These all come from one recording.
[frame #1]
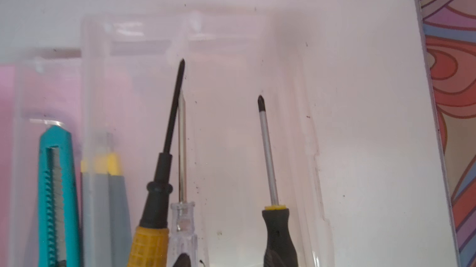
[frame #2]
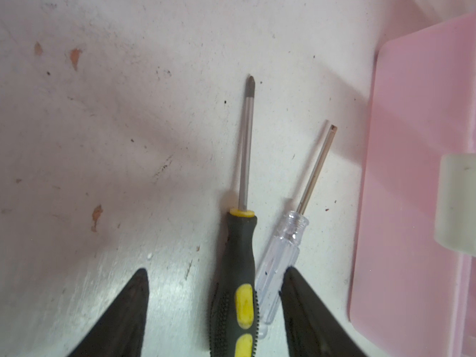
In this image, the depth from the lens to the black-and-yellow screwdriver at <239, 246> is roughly 5 inches.
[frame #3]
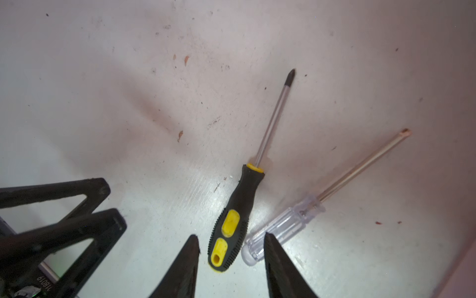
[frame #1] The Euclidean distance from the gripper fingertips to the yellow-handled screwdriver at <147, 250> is 2 inches.
